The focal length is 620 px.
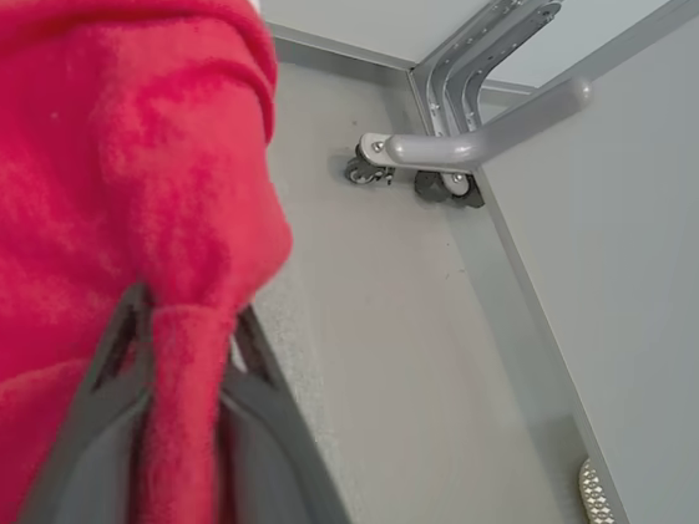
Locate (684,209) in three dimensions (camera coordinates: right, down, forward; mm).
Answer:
(332, -55, 733)

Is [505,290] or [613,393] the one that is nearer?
[613,393]

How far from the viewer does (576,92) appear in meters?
0.816

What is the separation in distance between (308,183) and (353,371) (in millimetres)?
249

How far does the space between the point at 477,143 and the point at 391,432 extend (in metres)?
0.408

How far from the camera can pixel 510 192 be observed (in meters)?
0.891

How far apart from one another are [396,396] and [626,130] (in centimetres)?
39.6

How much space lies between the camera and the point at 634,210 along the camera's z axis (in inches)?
30.32

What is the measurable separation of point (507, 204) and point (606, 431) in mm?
296

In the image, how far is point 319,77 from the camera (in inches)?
36.34

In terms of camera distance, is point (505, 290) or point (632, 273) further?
point (505, 290)

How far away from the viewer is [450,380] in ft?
2.817

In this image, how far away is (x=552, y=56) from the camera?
1025 millimetres

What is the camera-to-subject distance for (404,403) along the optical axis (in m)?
0.787

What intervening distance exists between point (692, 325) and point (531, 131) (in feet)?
0.960

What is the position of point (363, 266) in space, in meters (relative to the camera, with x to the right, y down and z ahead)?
(0.015, 0.006, 0.828)

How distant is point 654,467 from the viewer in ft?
2.424

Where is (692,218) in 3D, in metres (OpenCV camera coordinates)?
(0.336, -0.045, 0.727)

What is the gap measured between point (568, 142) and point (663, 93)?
111 mm

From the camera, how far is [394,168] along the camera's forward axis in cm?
87.0

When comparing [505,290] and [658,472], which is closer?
[658,472]
